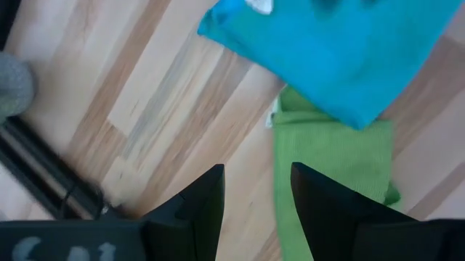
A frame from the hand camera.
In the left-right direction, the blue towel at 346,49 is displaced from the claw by 9.9 cm to the right.
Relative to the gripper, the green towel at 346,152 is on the right.
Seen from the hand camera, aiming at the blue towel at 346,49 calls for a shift up.
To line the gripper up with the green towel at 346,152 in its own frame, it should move 10.0 cm to the right and 4.3 cm down.
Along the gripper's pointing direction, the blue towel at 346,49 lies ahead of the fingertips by 14.9 cm.
